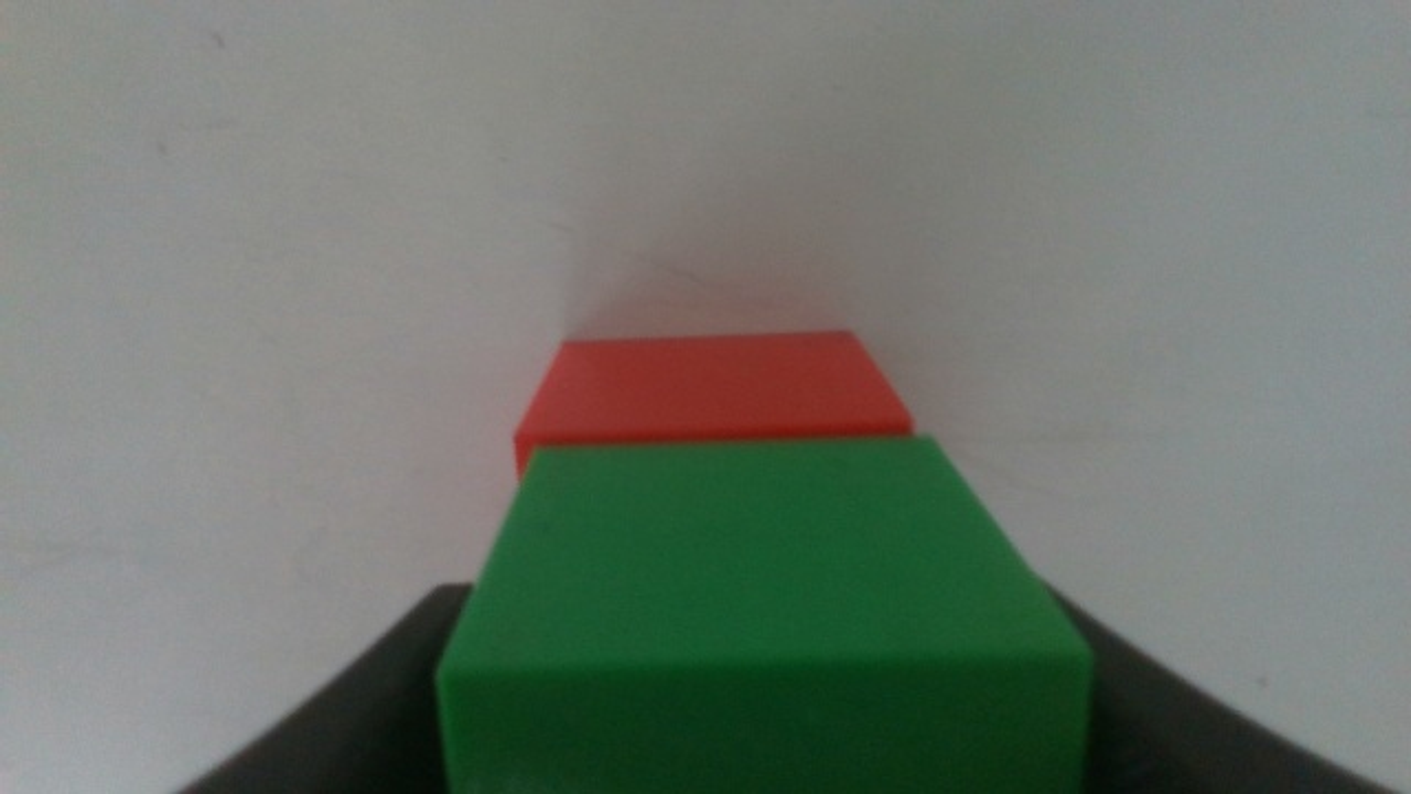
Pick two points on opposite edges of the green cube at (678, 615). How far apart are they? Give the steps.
Actual size: about 5.6 cm
Opposite edges: (464, 615), (1061, 615)
Size in the image = 1061 - 464 = 597 px
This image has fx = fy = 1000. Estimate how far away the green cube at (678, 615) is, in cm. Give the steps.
Depth = focal length * actual size / size in the image = 1000 * 5.6 / 597 = 9.4 cm
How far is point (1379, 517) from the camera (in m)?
0.18
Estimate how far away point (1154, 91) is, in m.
0.16
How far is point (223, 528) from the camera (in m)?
0.18
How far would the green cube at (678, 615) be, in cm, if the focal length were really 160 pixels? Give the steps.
Depth = focal length * actual size / size in the image = 160 * 5.6 / 597 = 1.5 cm
